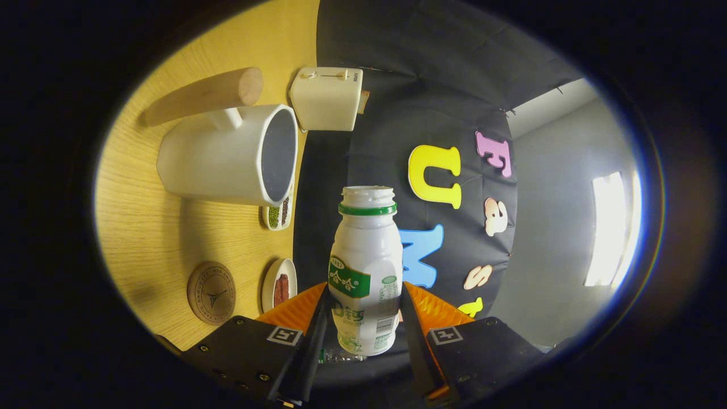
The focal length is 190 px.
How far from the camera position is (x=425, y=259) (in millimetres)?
806

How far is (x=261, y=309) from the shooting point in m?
0.248

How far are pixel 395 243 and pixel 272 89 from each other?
414 millimetres

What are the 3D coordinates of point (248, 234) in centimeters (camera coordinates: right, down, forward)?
(-19.3, 4.3, 25.6)

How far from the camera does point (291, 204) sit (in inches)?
17.53

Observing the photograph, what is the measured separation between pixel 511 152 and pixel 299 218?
1424 millimetres

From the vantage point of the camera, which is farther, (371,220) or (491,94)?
(491,94)

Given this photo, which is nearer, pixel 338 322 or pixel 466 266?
pixel 338 322

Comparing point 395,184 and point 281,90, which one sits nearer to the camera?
point 281,90

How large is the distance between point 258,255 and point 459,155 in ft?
3.286

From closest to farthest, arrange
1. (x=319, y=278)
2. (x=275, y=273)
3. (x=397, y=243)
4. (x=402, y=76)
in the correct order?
(x=397, y=243), (x=275, y=273), (x=319, y=278), (x=402, y=76)

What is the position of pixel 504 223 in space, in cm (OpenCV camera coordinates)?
(85.5, 8.4, 93.3)

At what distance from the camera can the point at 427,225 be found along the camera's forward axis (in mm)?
813

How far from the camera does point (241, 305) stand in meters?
0.188

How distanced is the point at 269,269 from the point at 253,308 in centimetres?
10.0

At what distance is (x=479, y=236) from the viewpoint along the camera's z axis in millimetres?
880

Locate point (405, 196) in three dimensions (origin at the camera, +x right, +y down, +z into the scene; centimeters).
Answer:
(16.4, -7.7, 79.7)

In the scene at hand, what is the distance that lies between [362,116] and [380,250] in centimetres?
87.1

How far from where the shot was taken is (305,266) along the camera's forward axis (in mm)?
704

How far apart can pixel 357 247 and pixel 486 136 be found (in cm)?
126.7

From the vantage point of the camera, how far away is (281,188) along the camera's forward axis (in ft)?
0.451

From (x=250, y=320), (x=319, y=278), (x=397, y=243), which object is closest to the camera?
(x=250, y=320)

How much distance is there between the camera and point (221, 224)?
181 millimetres
